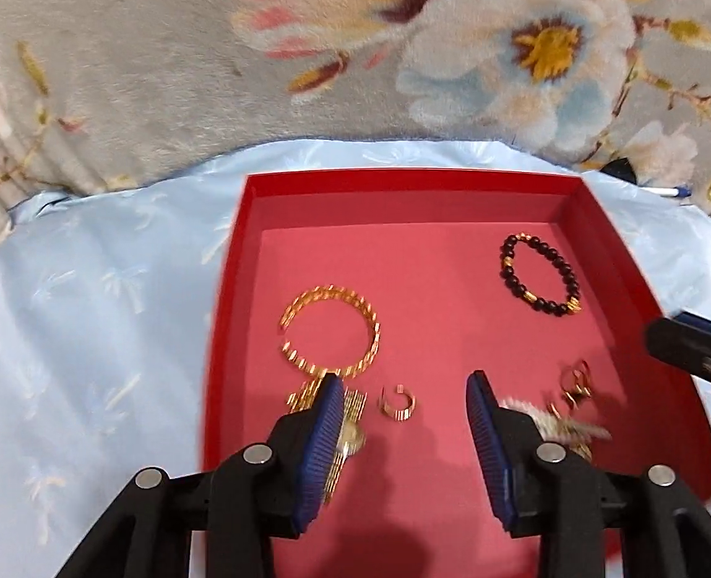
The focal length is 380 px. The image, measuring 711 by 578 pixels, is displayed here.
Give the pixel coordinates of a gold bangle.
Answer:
(332, 331)

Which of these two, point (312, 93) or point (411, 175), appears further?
point (312, 93)

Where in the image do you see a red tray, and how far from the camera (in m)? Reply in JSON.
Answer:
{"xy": [255, 264], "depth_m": 0.241}

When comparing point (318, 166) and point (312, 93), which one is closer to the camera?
point (312, 93)

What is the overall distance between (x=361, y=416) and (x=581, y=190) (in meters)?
0.220

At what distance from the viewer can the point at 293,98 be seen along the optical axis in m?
0.299

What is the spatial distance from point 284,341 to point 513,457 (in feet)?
0.518

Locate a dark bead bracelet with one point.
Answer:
(538,276)

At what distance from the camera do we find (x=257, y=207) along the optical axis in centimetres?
24.7

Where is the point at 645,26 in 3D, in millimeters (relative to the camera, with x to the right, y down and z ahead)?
(249, -237, 202)

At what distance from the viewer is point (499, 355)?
0.682 feet

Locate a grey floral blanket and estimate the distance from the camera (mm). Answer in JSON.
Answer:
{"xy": [340, 4], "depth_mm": 228}

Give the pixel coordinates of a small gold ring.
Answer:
[399,405]

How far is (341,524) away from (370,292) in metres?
0.136

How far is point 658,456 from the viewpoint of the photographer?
0.157 metres

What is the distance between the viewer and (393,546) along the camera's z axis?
14.7 centimetres

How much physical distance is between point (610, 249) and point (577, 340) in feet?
0.219

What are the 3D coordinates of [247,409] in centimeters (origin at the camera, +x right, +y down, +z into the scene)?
(-5.8, 6.3, 18.8)

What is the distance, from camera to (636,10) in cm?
19.1

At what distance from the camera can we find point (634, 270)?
7.48 inches

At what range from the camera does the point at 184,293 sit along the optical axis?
243 millimetres

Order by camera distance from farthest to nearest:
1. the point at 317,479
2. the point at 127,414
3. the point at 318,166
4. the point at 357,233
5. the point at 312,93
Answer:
the point at 318,166
the point at 312,93
the point at 357,233
the point at 127,414
the point at 317,479

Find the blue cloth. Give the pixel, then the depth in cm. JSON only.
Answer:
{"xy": [93, 276], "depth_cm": 24.5}
